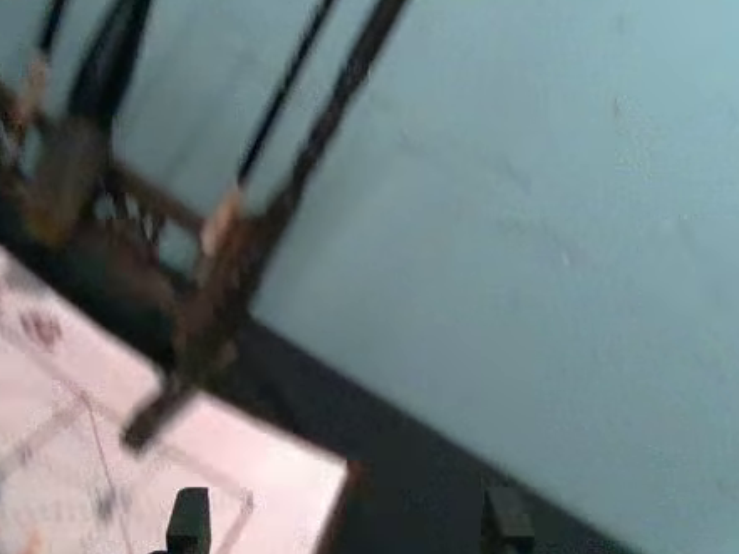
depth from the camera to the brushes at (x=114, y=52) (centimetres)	28.7
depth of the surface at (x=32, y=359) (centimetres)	32.4
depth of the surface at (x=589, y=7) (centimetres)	38.4
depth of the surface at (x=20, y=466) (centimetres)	27.4
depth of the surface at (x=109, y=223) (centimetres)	33.9
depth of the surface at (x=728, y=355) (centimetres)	42.7
